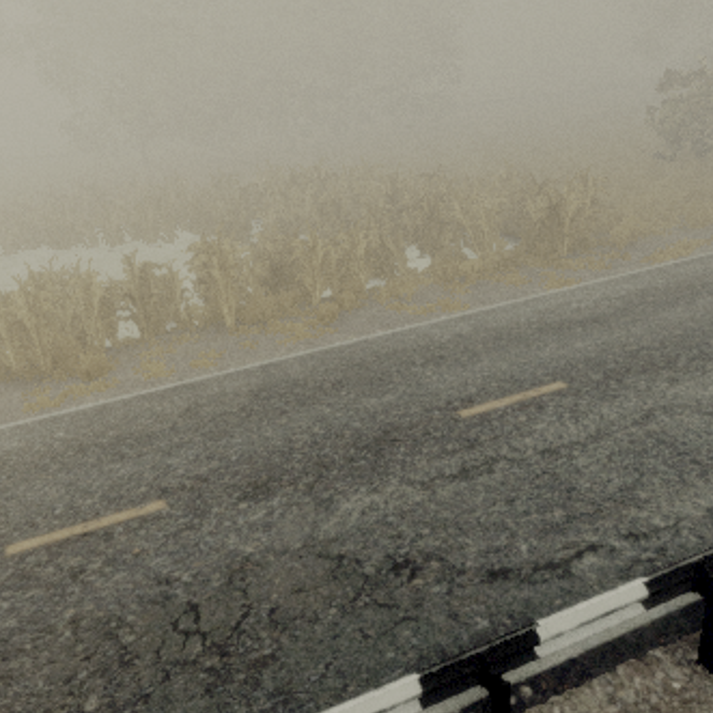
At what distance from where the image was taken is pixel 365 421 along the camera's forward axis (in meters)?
9.53

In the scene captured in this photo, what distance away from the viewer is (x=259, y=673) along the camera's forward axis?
5.71 metres

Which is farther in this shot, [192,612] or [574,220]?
[574,220]

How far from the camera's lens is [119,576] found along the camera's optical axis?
22.2ft

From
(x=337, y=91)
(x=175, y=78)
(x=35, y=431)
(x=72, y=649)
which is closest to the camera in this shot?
(x=72, y=649)

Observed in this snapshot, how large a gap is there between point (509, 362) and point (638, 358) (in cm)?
187

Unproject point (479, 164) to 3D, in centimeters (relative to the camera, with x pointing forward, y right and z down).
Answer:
(3154, 534, -864)

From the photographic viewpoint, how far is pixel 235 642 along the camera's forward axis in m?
6.00

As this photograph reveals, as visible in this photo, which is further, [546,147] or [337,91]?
[337,91]

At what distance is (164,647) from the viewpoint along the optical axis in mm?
5952

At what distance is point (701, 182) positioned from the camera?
23.0m

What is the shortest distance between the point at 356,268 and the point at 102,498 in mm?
9111

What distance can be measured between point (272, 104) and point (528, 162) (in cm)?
1739

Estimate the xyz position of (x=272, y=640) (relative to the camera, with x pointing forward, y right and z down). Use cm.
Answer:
(602, -76, 248)

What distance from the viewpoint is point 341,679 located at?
223 inches

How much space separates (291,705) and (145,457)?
437 cm

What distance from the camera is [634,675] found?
5.88m

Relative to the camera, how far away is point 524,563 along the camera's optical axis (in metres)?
6.87

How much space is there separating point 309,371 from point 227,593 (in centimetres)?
523

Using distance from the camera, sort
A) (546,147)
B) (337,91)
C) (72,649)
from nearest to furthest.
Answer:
(72,649)
(546,147)
(337,91)

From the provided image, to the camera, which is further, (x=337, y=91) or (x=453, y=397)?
(x=337, y=91)

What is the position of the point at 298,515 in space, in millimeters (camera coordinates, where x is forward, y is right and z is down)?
(7598, -674, 1748)
